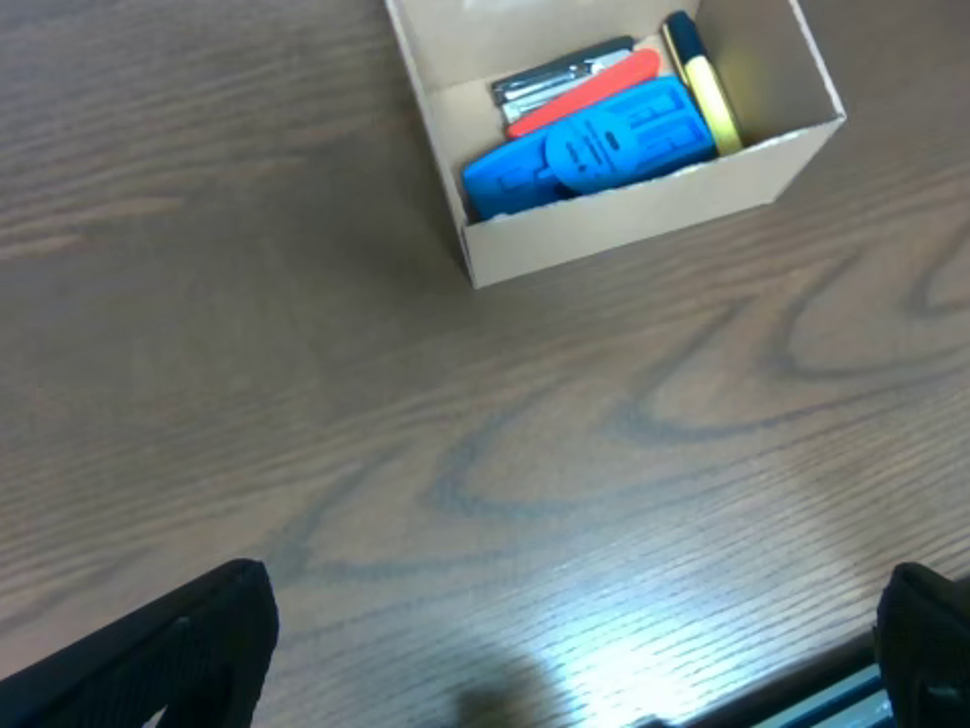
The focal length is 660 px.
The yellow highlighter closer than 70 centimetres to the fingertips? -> Yes.
